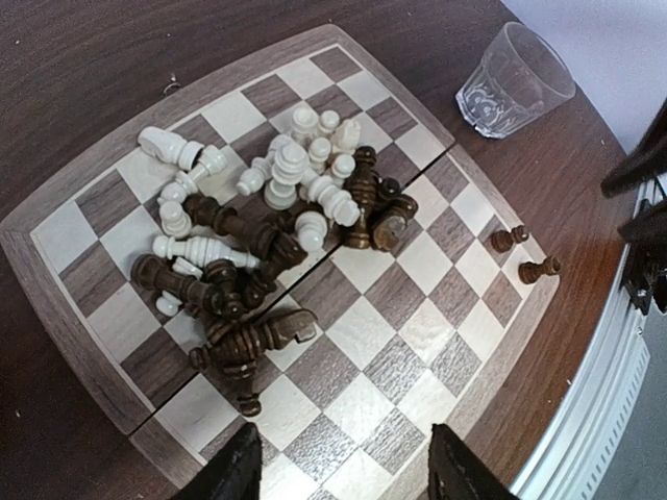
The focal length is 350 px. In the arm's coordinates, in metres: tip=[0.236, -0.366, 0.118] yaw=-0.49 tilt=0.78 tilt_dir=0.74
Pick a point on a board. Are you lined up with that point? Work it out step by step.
Board: pixel (427, 323)
Spot straight below the gripper: (295, 409)
Error right in the picture ≈ 0.078 m
Error up in the picture ≈ 0.049 m
Picture right, in the arm's axes = (cos(yaw), sin(yaw)) = (cos(-0.49), sin(-0.49)) = (0.882, -0.471)
Picture up, in the arm's axes = (-sin(yaw), cos(yaw)) = (0.471, 0.882)
Move = error right × picture right + error up × picture up = 0.078 × (0.882, -0.471) + 0.049 × (0.471, 0.882) = (0.092, 0.006) m
Target = tip + move = (0.236, -0.366) + (0.092, 0.006) = (0.328, -0.360) m
Distance to move = √(0.092² + 0.006²) = 0.092 m
Lined up (within 0.02 m)? 0.092 ≥ 0.02, so no
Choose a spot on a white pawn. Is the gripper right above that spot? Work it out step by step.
White pawn: pixel (158, 143)
Spot straight below the gripper: (295, 409)
Error right in the picture ≈ -0.086 m
Error up in the picture ≈ 0.131 m
Picture right, in the arm's axes = (cos(yaw), sin(yaw)) = (cos(-0.49), sin(-0.49)) = (0.882, -0.471)
Picture up, in the arm's axes = (-sin(yaw), cos(yaw)) = (0.471, 0.882)
Move = error right × picture right + error up × picture up = -0.086 × (0.882, -0.471) + 0.131 × (0.471, 0.882) = (-0.014, 0.156) m
Target = tip + move = (0.236, -0.366) + (-0.014, 0.156) = (0.222, -0.210) m
Distance to move = √((-0.014)² + 0.156²) = 0.157 m
Lined up (within 0.02 m)? 0.157 ≥ 0.02, so no
